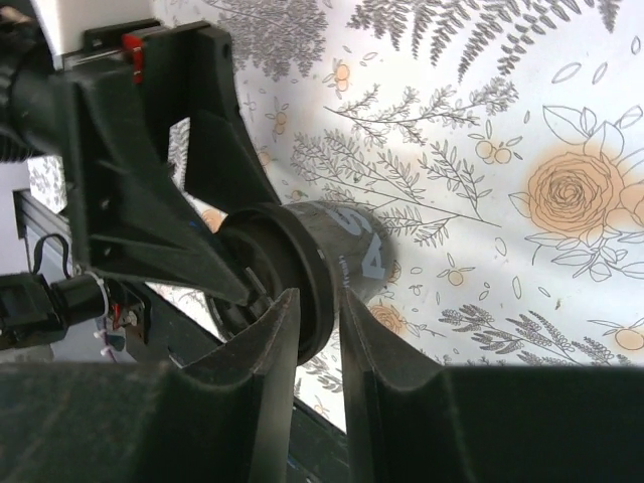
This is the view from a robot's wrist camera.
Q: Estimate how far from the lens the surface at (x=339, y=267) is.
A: approximately 19.4 cm
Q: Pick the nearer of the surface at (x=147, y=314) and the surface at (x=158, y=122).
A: the surface at (x=158, y=122)
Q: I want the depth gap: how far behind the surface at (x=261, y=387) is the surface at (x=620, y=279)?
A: approximately 12.7 cm
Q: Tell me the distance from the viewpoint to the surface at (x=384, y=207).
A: approximately 26.0 cm
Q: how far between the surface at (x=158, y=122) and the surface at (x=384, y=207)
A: approximately 14.4 cm
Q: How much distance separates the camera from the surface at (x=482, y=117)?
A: approximately 21.2 cm
